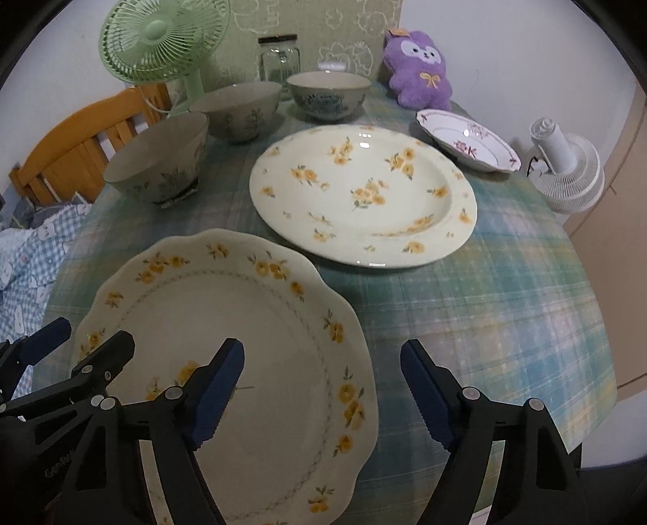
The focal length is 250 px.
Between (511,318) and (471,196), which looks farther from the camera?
(471,196)

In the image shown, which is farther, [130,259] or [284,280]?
[130,259]

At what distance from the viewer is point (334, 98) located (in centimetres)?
26.1

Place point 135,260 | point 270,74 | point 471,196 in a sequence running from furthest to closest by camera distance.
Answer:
1. point 270,74
2. point 471,196
3. point 135,260

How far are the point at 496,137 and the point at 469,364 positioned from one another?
0.38 metres

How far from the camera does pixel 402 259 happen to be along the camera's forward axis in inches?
6.00

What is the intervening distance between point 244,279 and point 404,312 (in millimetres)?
114

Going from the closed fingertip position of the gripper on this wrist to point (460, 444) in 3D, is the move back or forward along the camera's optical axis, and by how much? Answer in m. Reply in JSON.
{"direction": "back", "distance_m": 0.080}

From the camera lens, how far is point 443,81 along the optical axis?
334mm

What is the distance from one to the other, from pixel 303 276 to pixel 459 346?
12.3cm

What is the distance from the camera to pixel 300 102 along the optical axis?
0.28 m

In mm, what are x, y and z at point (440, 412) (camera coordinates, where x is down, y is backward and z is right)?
(46, -68, 40)

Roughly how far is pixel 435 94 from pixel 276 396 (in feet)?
1.75

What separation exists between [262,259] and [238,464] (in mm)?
131

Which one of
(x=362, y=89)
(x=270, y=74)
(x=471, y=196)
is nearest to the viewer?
(x=471, y=196)

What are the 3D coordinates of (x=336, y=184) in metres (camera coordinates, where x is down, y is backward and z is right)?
(-0.089, -0.231, 0.015)

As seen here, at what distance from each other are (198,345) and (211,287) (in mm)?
42

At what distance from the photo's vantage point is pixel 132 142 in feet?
0.65

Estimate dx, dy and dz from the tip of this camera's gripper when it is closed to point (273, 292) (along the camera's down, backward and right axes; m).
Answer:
(-0.026, -0.028, -0.032)

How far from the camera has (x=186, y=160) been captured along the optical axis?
18.3cm

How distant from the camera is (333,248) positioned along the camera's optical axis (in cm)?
15.6

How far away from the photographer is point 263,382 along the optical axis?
138mm

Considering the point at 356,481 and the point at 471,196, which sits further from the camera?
the point at 471,196

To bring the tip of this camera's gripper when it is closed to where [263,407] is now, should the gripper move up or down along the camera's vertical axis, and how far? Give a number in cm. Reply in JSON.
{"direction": "down", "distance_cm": 4.1}

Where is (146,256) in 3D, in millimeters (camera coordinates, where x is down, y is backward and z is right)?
(-15, -153, -131)

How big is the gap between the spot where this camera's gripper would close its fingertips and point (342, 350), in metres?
0.01

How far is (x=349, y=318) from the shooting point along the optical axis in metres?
0.13
